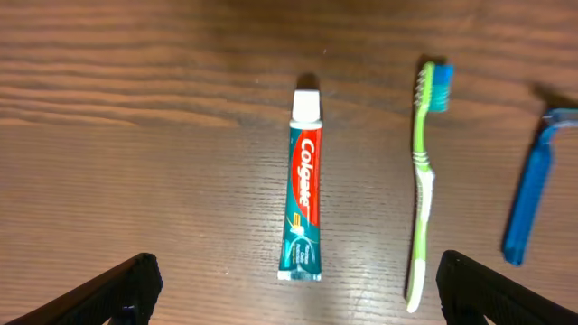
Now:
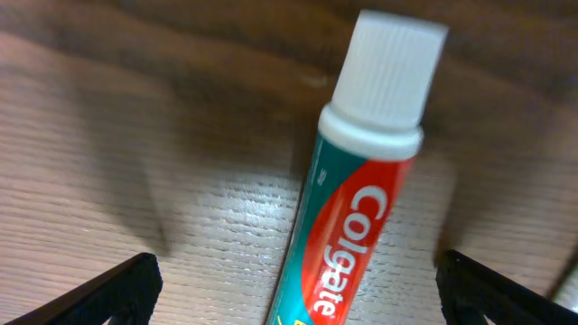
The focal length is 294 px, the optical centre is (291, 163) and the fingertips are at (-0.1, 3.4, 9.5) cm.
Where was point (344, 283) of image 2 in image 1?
[308, 185]
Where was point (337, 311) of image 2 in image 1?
[310, 203]
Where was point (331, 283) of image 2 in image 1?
[303, 185]
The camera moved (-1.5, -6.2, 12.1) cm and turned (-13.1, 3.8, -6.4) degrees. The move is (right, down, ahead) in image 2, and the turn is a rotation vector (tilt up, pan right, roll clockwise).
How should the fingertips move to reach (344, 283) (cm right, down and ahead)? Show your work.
Match in image 1: (308, 185)
Lens distortion: small
Without the rotation = (308, 185) rotated by (13.1, -3.8, 6.4) degrees = (290, 118)
Shift in y = 118 - 283 = -165 px
Pixels from centre = 118 - 163 = -45 px
Depth = (focal length * move down - pixels from centre * move ahead) / shift = (294 * (-6.2) - (-45) * 12.1) / (-165) = (-1822.8 - (-544.5)) / (-165) = -1278.3 / (-165) = 7.7 cm
Right of the camera = (x - centre x) * depth / focal length = (344 - 291) * 7.7 / 294 = 1.4 cm
Down from the camera = (y - centre y) * depth / focal length = (283 - 163) * 7.7 / 294 = 3.1 cm
From the fingertips = (right, down, depth) - fingertips = (1.4, 3.1, 7.7) - (-0.1, 3.4, 9.5) = (1.5, -0.3, -1.8) cm
If I closed now, would that point be between the fingertips? yes
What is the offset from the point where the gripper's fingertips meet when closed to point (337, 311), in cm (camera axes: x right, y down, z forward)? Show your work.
Match in image 1: (310, 203)
Lens distortion: small
Without the rotation = (310, 203) rotated by (13.1, -3.8, 6.4) degrees = (290, 136)
Shift in y = 136 - 311 = -175 px
Pixels from centre = 136 - 163 = -27 px
Depth = (focal length * move down - pixels from centre * move ahead) / shift = (294 * (-6.2) - (-27) * 12.1) / (-175) = (-1822.8 - (-326.7)) / (-175) = -1496.1 / (-175) = 8.5 cm
Right of the camera = (x - centre x) * depth / focal length = (337 - 291) * 8.5 / 294 = 1.3 cm
Down from the camera = (y - centre y) * depth / focal length = (311 - 163) * 8.5 / 294 = 4.3 cm
From the fingertips = (right, down, depth) - fingertips = (1.3, 4.3, 8.5) - (-0.1, 3.4, 9.5) = (1.4, 0.9, -1.0) cm
If I closed now, would that point be between the fingertips? yes
